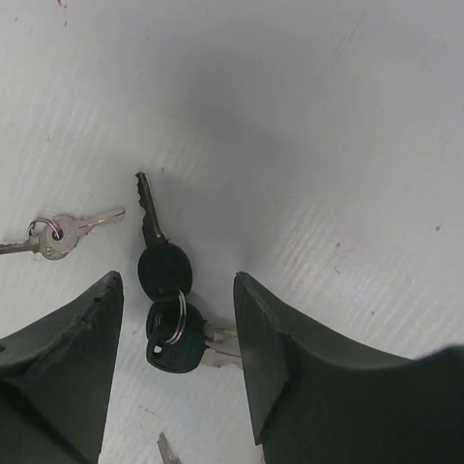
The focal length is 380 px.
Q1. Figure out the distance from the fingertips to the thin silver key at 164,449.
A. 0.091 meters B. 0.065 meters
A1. A

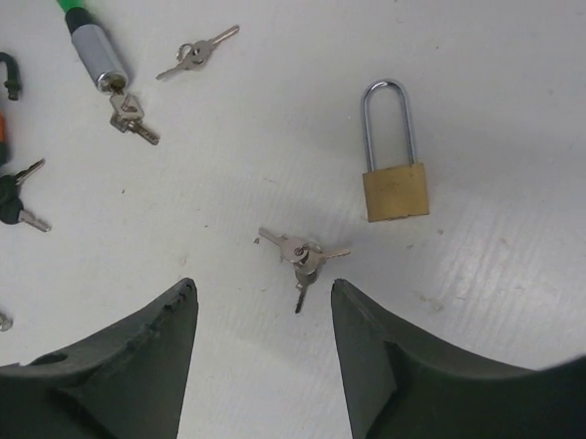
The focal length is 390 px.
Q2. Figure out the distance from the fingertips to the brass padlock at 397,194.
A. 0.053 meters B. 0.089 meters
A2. B

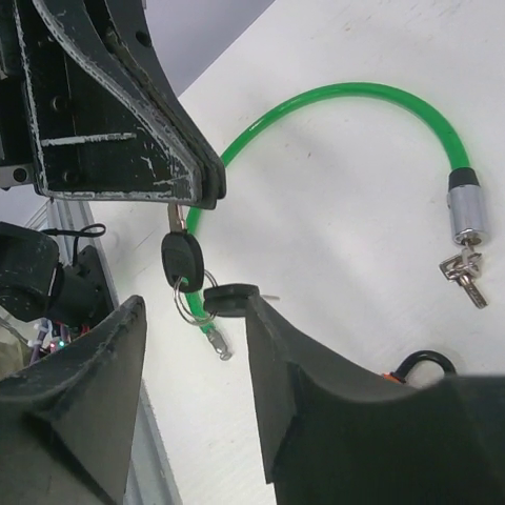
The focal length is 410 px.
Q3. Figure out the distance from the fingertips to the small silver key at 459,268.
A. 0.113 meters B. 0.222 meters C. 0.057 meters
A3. B

